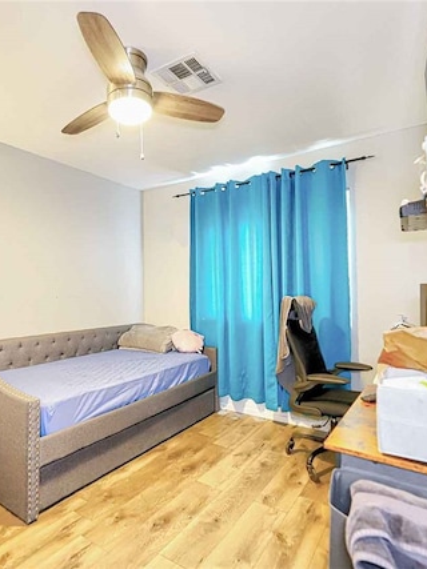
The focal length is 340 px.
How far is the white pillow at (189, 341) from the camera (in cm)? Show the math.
Edges: (171, 341), (204, 341)
Real span ≈ 34.0 cm
Span in the image = 204 − 171 = 33 px
Depth = focal length × real span / span in the image = 340 × 34.0 / 33 = 350.3 cm
